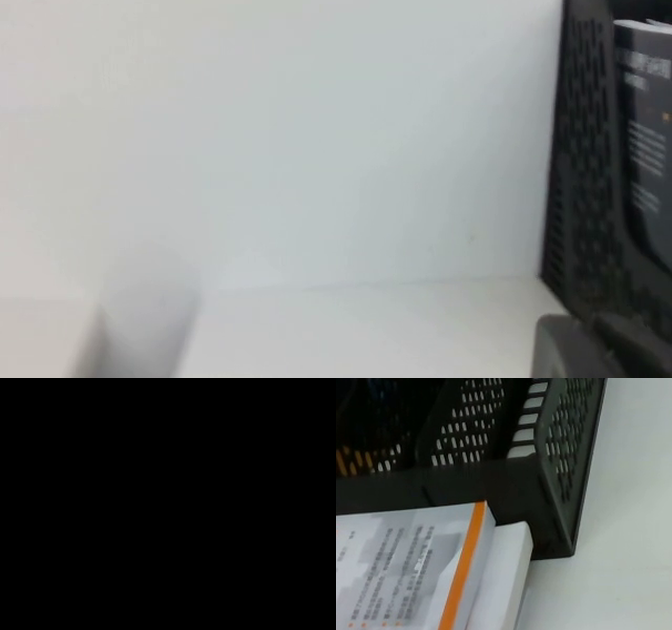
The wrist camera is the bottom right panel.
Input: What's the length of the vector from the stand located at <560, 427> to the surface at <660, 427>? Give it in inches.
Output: roughly 4.5 in
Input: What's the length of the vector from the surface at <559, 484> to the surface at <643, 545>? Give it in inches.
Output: roughly 2.8 in
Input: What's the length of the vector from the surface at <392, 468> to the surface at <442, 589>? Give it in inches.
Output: roughly 8.1 in
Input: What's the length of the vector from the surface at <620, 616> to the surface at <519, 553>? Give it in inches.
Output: roughly 2.9 in
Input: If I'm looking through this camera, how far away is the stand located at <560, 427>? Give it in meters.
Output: roughly 0.469 m
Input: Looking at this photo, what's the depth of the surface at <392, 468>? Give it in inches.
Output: roughly 22.9 in
